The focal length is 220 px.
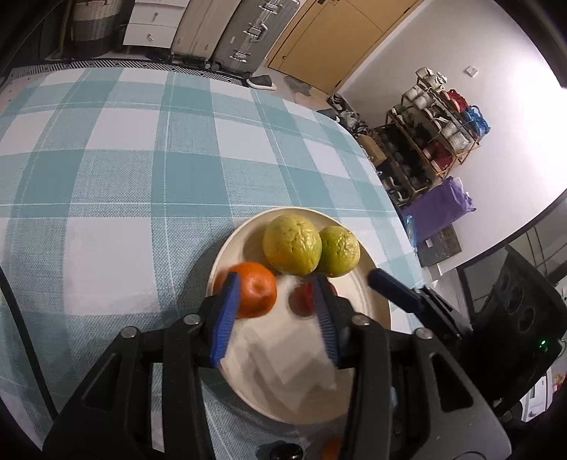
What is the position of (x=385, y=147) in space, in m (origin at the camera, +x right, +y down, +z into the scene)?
(0.835, -0.579, 1.479)

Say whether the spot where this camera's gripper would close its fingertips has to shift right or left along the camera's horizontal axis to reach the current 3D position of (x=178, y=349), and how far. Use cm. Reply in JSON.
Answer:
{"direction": "left", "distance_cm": 3.4}

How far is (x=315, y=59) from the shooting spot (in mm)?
1739

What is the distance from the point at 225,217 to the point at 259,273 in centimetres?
7.1

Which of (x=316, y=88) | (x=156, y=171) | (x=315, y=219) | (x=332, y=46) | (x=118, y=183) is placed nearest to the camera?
(x=118, y=183)

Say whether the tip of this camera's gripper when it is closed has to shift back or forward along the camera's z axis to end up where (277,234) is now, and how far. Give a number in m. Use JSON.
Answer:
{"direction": "forward", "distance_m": 0.030}

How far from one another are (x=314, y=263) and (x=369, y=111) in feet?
7.565

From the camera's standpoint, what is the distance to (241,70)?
1240 mm

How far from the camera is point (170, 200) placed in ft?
0.558

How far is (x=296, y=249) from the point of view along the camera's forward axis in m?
0.155

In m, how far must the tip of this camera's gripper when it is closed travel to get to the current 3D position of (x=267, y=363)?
0.074

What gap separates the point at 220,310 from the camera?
88 millimetres

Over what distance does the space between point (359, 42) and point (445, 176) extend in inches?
63.16

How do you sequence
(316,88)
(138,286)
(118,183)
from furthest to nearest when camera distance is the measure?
(316,88) → (118,183) → (138,286)

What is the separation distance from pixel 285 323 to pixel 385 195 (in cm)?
34.9

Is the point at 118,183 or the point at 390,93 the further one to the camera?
the point at 390,93

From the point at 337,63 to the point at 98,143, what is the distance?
8.002 ft

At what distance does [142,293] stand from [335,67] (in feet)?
8.293

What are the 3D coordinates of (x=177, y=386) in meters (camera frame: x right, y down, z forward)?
(-0.028, 0.047, 0.043)

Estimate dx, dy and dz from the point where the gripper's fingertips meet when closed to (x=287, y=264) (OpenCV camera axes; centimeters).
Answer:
(0.7, -0.3, 2.7)

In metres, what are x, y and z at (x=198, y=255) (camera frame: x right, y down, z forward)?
(-0.062, 0.026, 0.162)

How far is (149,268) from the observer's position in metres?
0.136

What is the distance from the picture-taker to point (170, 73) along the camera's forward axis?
25.3cm

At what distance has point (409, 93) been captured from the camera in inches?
47.99

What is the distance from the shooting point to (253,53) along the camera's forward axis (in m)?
1.141

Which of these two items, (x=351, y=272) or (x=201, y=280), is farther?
(x=351, y=272)

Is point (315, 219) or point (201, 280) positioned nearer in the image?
point (201, 280)
